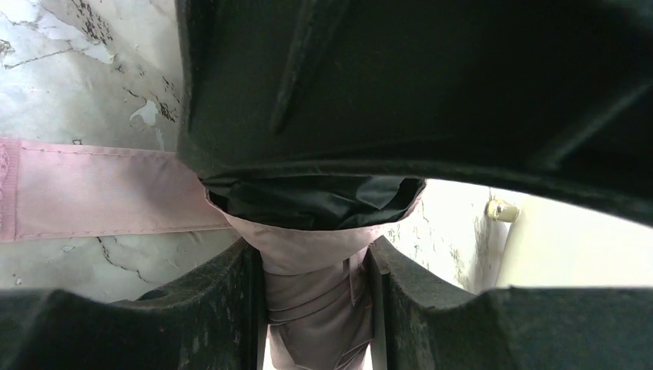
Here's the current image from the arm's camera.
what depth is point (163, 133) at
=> Roughly 4.7 in from the viewpoint.
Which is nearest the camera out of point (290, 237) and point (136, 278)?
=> Point (290, 237), it seems.
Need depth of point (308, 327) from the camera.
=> Point (308, 327) sits about 4.4 in away.
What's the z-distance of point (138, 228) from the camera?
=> Around 4.6 in.
